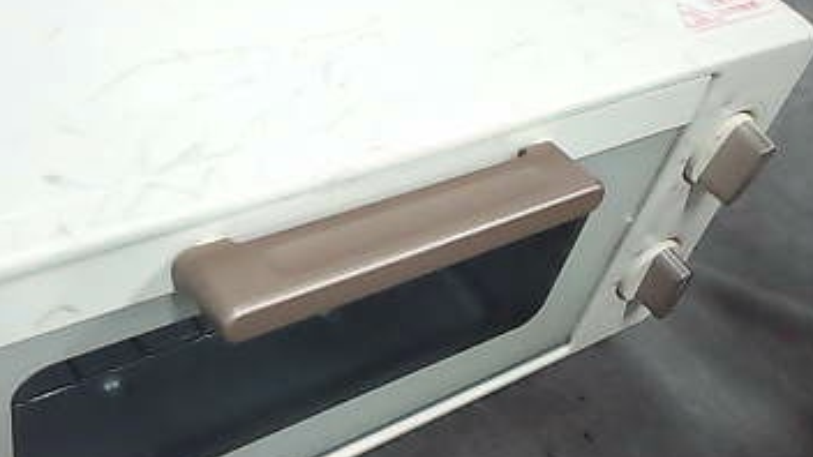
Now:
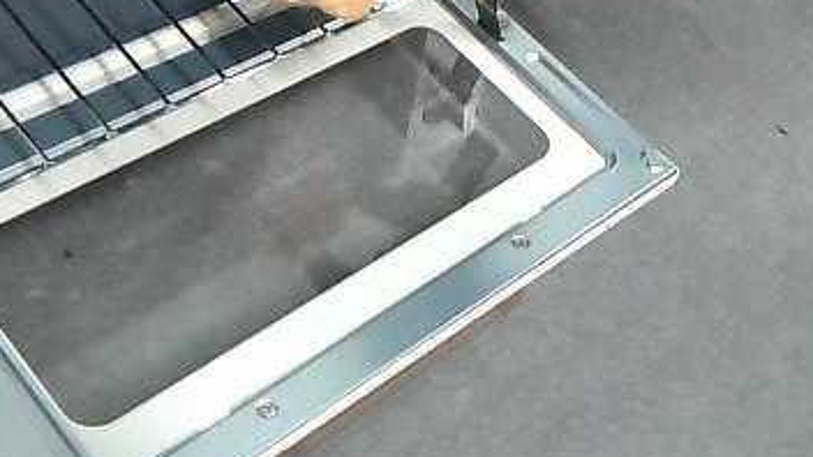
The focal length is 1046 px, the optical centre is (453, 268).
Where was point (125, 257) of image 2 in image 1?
out of view
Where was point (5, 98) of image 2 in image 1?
out of view
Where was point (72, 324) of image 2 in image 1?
out of view
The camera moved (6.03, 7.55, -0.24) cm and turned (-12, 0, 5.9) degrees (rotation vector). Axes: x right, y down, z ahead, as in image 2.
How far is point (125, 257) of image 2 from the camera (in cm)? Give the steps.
Same point in image 1: out of view, so can't triangulate
Estimated depth: about 41.6 cm
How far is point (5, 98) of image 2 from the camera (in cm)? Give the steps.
Same point in image 1: out of view, so can't triangulate
Estimated depth: about 39.0 cm
